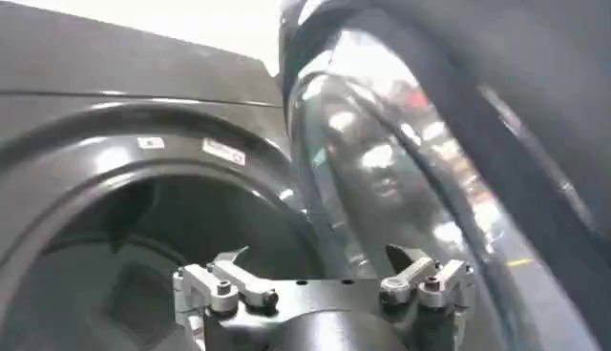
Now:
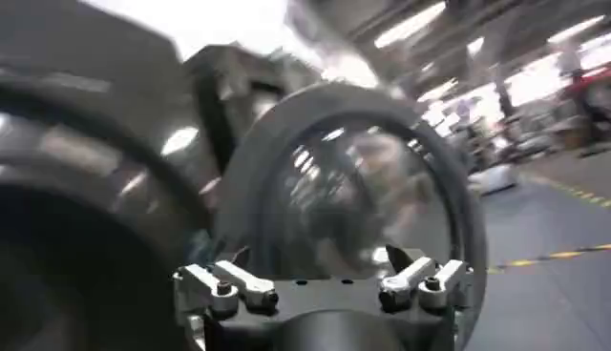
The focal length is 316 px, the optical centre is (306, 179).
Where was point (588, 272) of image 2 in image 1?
out of view
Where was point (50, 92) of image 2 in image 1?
[200, 113]
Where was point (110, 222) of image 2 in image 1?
[250, 200]
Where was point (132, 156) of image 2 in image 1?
[254, 153]
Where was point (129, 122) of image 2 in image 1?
[247, 129]
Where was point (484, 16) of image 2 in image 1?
out of view
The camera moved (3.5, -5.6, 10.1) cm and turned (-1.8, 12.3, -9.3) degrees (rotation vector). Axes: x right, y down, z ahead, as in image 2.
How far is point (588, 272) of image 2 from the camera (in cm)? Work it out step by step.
In image 1: out of view, so can't triangulate
Estimated depth ≈ 124.1 cm
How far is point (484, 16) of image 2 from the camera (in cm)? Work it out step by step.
In image 1: out of view, so can't triangulate
Estimated depth ≈ 704.3 cm
